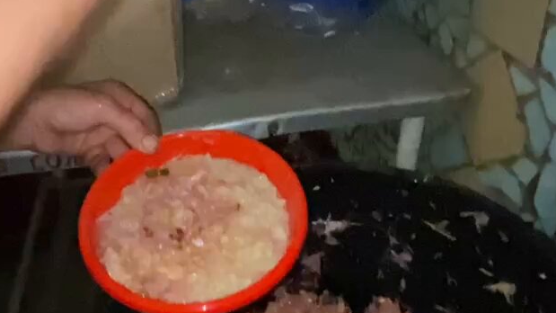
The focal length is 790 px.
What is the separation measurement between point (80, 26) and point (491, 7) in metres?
0.46

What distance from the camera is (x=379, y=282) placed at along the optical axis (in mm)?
722

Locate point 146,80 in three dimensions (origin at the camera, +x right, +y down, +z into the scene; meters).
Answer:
(-0.12, -0.07, 0.74)

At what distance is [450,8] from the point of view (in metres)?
0.77

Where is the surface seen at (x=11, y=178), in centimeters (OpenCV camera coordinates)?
(-42, 4, 123)

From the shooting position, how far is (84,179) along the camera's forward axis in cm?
123

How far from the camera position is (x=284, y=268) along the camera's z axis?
1.82ft

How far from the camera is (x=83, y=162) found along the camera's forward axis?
726 millimetres

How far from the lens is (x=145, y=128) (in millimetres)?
639

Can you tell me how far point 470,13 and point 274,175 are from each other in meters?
0.25

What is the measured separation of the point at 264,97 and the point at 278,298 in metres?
0.19

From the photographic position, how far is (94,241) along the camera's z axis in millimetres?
590

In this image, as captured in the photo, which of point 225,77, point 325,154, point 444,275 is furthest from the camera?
point 325,154

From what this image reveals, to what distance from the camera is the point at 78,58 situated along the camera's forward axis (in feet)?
2.34

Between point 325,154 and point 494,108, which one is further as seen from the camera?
point 325,154

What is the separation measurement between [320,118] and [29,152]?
10.9 inches

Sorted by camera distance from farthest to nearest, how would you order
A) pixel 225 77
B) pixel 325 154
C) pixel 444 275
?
pixel 325 154
pixel 225 77
pixel 444 275

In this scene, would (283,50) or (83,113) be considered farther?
(283,50)

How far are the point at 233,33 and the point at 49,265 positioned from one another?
52cm

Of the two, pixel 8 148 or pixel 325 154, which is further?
pixel 325 154

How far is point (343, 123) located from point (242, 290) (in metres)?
0.26

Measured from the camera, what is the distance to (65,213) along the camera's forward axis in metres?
1.23

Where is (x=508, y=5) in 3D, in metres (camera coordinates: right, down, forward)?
(0.19, -0.13, 0.66)
